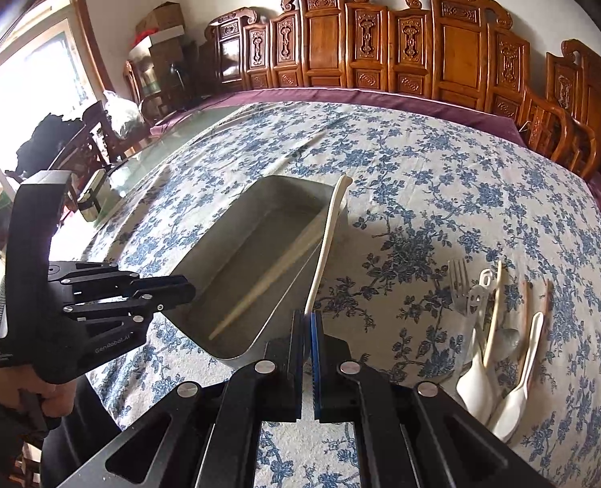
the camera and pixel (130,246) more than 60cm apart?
nope

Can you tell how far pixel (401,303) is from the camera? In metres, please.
Looks like 0.222m.

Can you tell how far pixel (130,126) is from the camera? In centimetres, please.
It's 135.0cm away.

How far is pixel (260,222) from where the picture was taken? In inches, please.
12.7in or so.

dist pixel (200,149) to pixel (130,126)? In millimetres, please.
approx 1425mm

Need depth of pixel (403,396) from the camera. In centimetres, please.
6.3cm.

